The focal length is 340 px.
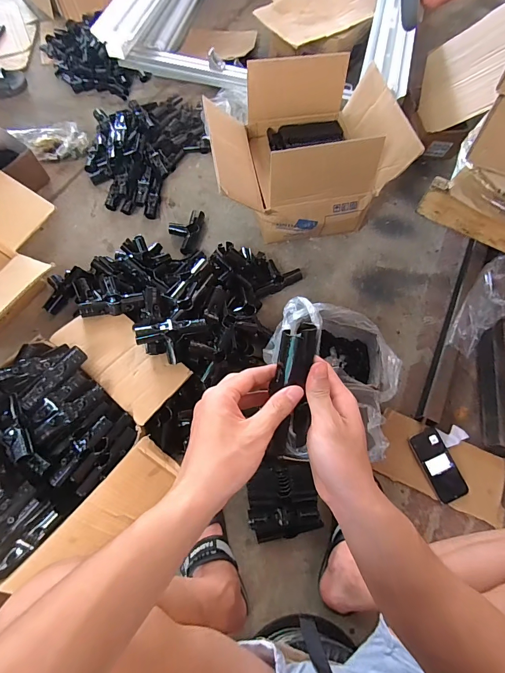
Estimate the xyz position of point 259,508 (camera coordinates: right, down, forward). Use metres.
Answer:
(0.014, 0.328, 0.649)

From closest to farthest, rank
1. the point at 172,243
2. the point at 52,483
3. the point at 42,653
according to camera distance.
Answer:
the point at 42,653
the point at 52,483
the point at 172,243

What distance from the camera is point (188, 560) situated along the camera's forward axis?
0.598 meters

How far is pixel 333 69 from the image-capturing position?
892 millimetres

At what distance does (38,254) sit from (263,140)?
0.699m

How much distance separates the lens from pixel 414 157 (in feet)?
2.540

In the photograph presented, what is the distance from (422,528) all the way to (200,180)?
3.496 feet

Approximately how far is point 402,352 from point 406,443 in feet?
0.741

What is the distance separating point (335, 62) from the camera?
880 millimetres

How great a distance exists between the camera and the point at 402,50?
98.8 cm

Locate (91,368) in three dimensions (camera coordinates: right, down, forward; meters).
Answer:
(-0.307, 0.061, 0.647)

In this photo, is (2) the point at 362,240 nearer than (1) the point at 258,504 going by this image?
No

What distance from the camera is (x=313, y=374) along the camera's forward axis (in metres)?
0.321

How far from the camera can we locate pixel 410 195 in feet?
3.500

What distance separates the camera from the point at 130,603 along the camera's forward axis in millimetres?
237

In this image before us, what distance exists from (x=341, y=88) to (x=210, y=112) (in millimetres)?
373

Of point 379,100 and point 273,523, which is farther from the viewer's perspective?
point 379,100

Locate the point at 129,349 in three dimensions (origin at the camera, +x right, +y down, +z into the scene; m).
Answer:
(-0.244, 0.026, 0.677)

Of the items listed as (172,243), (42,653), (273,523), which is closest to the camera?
(42,653)

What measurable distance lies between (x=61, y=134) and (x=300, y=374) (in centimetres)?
116.0

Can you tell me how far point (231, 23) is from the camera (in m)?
1.349

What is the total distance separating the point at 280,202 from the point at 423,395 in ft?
1.852

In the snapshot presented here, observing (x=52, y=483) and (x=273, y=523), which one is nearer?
(x=52, y=483)
